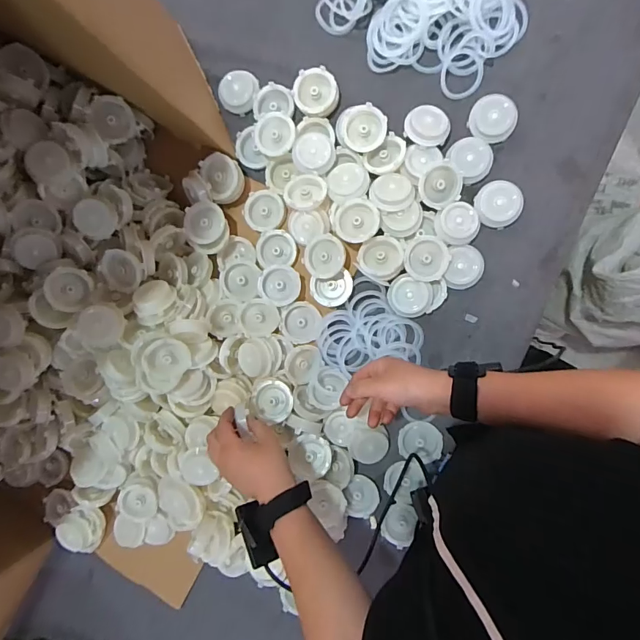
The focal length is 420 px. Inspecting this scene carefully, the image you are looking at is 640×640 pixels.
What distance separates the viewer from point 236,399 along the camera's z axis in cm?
59.6

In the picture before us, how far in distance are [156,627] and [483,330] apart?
27.35 inches

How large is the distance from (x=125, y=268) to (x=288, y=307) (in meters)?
0.227

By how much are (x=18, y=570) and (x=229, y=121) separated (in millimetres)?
759

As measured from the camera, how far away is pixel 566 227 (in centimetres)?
54.5

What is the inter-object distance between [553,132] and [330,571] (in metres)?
0.592

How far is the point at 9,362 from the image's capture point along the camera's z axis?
55.0cm

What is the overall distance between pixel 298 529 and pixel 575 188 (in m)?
0.533

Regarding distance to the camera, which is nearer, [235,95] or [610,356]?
[235,95]

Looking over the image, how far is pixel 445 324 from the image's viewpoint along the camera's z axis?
1.902 feet

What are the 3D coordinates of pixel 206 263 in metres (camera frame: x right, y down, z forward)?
(-0.161, -0.079, 0.592)

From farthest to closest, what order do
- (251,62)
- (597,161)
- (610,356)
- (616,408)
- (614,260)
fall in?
1. (610,356)
2. (614,260)
3. (251,62)
4. (597,161)
5. (616,408)

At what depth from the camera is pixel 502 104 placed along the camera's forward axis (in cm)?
53.1

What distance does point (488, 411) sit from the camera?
396 mm

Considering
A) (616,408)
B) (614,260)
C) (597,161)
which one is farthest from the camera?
(614,260)

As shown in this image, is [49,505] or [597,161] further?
[49,505]

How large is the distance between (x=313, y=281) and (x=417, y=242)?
149mm

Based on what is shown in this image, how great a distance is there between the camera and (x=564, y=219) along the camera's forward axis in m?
0.544

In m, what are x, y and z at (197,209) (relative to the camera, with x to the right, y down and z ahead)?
(-0.172, -0.154, 0.587)

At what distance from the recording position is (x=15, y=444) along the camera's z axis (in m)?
0.641

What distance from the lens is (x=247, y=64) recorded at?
60.3 cm

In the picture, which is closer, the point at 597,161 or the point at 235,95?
the point at 597,161

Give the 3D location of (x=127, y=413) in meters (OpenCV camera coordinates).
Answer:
(-0.266, 0.129, 0.579)
